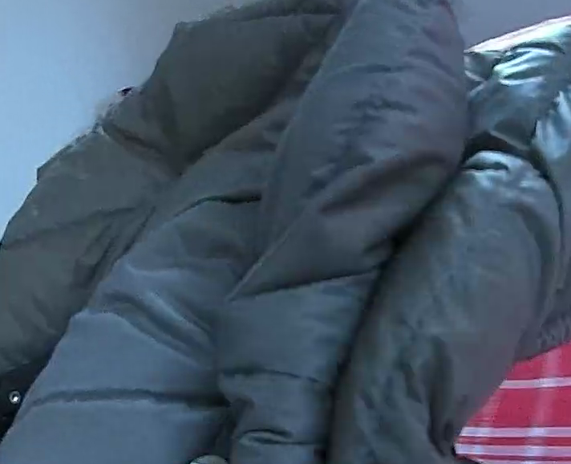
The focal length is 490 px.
Which one's nearer, the spot at (x=246, y=33) or the spot at (x=95, y=54)? Reply in plain English.
In this photo, of the spot at (x=246, y=33) and the spot at (x=95, y=54), the one closer to the camera is the spot at (x=246, y=33).
Which one's nearer, the spot at (x=495, y=435) or the spot at (x=384, y=72)? Reply in plain English.
In this photo, of the spot at (x=495, y=435) and the spot at (x=384, y=72), the one closer to the camera is the spot at (x=384, y=72).
Which one's nearer, the spot at (x=43, y=133) or the spot at (x=489, y=201)? Reply in plain English.
In this photo, of the spot at (x=43, y=133) and the spot at (x=489, y=201), the one closer to the camera is the spot at (x=489, y=201).
Can you tell how far the spot at (x=190, y=276) is from the camera? [centimetres] Reply in plain English.
Along the camera's viewing axis, the spot at (x=190, y=276) is 13.7 centimeters out.
How distant is the spot at (x=43, y=133) from the spot at (x=495, y=435)? [centimetres] Reply in plain English.
The estimated distance from the spot at (x=43, y=133) to the spot at (x=495, y=435) is 193.7 centimeters.
